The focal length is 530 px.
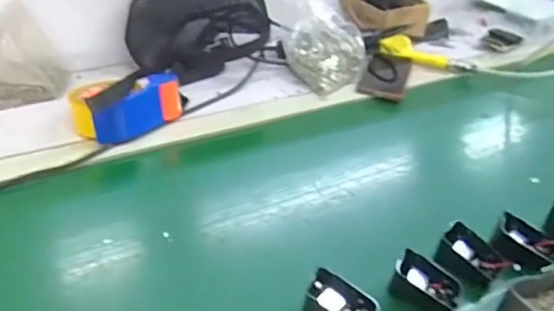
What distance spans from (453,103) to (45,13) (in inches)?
32.35

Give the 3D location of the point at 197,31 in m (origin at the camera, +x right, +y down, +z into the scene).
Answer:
(-0.153, -0.237, 1.022)

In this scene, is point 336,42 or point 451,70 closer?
point 336,42

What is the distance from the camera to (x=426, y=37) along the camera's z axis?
116.8cm

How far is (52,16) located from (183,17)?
293 mm

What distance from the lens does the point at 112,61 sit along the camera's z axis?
1038 millimetres

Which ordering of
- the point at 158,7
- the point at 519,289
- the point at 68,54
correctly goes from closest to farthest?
the point at 519,289 < the point at 158,7 < the point at 68,54

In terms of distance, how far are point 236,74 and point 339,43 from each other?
187mm

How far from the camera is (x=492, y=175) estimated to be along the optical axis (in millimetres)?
1090

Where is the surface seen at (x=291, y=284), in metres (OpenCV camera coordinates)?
(0.016, 0.153, 0.632)

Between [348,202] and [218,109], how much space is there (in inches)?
11.17

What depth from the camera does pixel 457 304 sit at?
0.552 metres

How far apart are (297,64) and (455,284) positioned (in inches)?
19.97

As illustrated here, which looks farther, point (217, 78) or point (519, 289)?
point (217, 78)

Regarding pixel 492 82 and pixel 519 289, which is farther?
pixel 492 82

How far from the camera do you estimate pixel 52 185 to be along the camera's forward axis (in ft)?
2.292

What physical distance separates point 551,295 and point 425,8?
28.07 inches

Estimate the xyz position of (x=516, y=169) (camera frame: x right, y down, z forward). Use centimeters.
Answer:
(45.1, 2.8, 106.2)

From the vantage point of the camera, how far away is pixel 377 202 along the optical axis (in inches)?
28.86

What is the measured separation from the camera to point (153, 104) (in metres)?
0.753

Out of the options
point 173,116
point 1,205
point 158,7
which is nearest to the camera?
point 1,205

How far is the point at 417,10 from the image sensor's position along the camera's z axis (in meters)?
1.105

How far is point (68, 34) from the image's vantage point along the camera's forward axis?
102.6 cm
